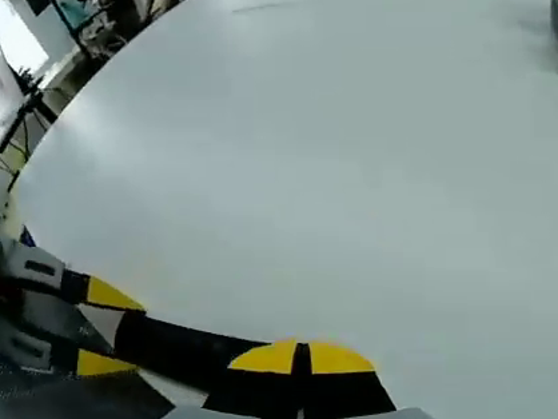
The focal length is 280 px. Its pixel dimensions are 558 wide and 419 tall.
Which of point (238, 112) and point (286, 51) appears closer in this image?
point (238, 112)

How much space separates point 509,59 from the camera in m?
0.198

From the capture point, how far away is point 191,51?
410 mm

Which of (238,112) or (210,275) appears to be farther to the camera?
(238,112)

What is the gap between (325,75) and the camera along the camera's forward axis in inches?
10.10

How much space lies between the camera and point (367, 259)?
15.7cm

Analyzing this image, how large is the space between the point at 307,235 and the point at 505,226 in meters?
0.130

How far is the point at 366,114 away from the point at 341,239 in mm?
112

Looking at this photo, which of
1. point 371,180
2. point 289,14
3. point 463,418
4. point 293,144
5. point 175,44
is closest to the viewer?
point 463,418

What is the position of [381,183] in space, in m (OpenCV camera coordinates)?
(0.068, -0.017, 0.179)

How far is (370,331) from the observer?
0.136m

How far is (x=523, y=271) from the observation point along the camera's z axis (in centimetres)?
11.7

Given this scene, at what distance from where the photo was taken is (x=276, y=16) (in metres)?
0.385

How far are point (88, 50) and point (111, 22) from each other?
326 millimetres

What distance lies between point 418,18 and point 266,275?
1.219 ft

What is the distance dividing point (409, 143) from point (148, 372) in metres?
0.252

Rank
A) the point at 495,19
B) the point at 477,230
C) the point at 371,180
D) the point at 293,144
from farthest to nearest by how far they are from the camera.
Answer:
the point at 495,19
the point at 293,144
the point at 371,180
the point at 477,230

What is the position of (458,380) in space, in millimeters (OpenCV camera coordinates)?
(92, 92, 105)

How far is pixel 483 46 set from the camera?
0.219 meters

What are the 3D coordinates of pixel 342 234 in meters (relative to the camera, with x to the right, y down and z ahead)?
(0.039, 0.015, 0.170)

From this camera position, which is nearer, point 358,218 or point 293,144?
point 358,218

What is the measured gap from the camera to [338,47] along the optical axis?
0.919 ft

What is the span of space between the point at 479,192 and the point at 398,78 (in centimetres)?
13.7
